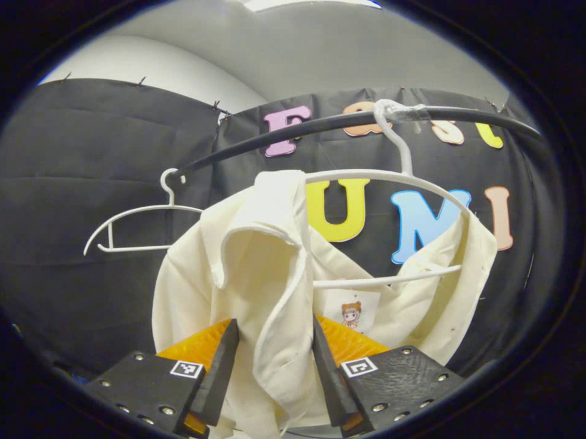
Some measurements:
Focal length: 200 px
The depth of the curved black rail located at (306, 125) is 223 millimetres.
Measured from the camera, the surface at (231, 341) is 93 millimetres away.
The z-distance from the camera to the surface at (254, 241) is 104 millimetres.
The distance from the camera to the surface at (383, 233) is 716 millimetres.
The surface at (228, 366) appears at a camera distance of 73 millimetres.
The camera sees the surface at (170, 266) at a depth of 109 millimetres.
In this image, the depth of the surface at (368, 195) is roughly 756 millimetres.
